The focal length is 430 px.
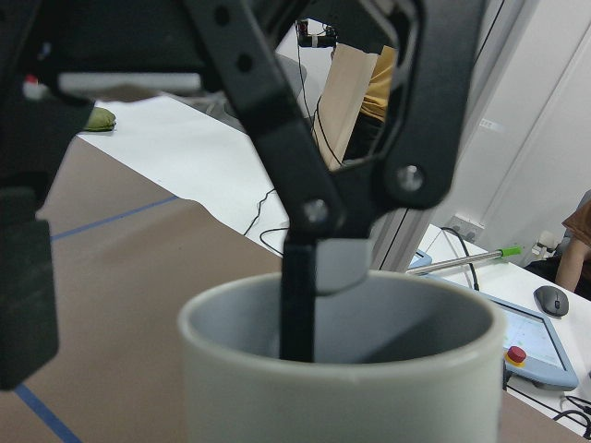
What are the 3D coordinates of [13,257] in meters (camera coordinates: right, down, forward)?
(-0.071, 0.009, 0.107)

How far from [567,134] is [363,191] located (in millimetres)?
2433

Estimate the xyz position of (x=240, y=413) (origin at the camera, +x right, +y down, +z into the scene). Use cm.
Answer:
(-1.2, 4.3, 9.5)

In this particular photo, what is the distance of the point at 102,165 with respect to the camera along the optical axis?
81.7 cm

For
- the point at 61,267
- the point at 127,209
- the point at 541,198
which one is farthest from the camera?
the point at 541,198

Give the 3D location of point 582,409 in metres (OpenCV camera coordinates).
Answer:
(0.486, 0.322, 0.718)

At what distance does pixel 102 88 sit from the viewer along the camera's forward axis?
0.326 ft

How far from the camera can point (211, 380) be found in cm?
9.9

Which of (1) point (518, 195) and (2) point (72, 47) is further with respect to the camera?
(1) point (518, 195)

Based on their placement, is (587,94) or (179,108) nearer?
(179,108)

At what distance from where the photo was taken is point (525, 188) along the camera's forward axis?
2.262 metres

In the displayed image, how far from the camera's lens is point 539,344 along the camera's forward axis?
0.828 meters

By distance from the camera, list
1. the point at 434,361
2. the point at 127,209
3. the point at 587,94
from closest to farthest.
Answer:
the point at 434,361, the point at 127,209, the point at 587,94

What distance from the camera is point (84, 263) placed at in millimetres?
572

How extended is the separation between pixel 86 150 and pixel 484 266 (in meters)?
0.994

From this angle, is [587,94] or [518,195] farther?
[518,195]

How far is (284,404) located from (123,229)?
0.632 m

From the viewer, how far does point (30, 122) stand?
101mm

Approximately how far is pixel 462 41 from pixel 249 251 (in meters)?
0.629

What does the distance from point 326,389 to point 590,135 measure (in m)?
2.473

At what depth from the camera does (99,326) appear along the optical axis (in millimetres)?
490

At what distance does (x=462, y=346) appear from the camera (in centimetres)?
13.3

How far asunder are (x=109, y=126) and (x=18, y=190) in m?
1.234
